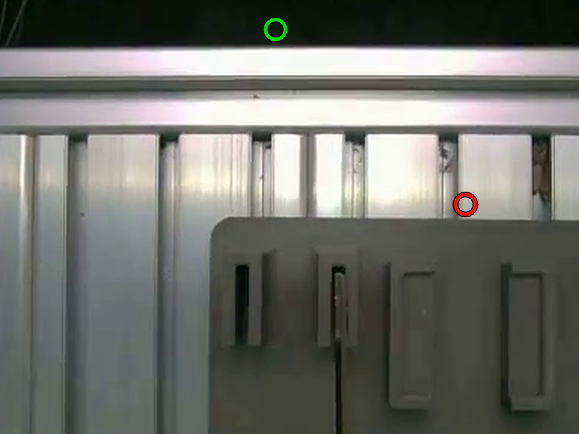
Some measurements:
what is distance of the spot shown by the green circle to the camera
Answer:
approx. 110 centimetres
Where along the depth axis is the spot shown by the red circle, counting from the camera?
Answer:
approx. 25 centimetres
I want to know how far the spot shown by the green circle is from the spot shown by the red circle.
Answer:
approx. 91 centimetres
